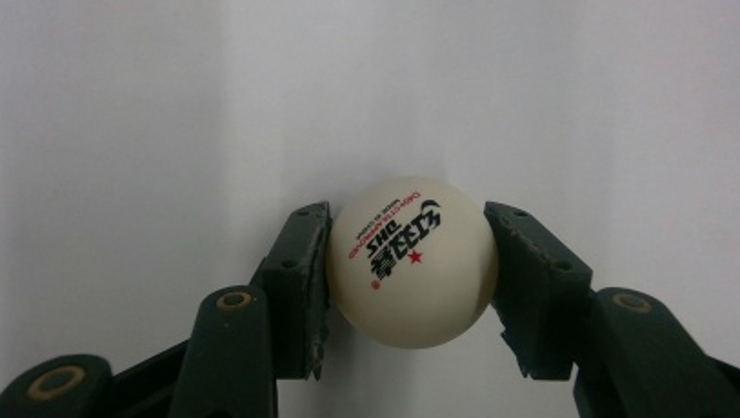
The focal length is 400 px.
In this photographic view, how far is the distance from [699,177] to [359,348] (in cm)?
13.2

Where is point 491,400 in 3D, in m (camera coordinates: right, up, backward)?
(0.040, -0.064, -0.130)

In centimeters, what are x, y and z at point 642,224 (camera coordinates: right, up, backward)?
(9.4, -0.5, -13.5)

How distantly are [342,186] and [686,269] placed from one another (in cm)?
12.6

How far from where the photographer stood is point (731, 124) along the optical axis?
0.138m

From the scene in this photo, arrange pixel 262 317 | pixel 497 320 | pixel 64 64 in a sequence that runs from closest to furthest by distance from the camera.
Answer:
pixel 262 317
pixel 64 64
pixel 497 320

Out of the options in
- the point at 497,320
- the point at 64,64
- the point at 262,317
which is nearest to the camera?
the point at 262,317

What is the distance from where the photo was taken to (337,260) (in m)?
0.075

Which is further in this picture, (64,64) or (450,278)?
(64,64)

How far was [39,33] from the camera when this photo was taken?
0.340 ft

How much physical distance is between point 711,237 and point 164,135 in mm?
185

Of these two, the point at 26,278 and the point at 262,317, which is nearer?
the point at 262,317

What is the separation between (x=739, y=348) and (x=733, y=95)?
9.2cm

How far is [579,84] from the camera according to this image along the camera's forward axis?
12.8 centimetres

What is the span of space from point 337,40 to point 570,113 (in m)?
0.078

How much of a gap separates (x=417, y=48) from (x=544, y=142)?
51 millimetres

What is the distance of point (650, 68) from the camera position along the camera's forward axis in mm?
131

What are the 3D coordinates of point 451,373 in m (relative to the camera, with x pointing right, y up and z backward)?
(0.026, -0.053, -0.127)

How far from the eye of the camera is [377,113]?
0.389ft

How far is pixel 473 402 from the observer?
12.9 cm

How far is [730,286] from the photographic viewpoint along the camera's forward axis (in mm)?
142

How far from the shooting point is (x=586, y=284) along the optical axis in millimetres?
67

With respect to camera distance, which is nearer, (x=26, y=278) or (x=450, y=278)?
(x=450, y=278)
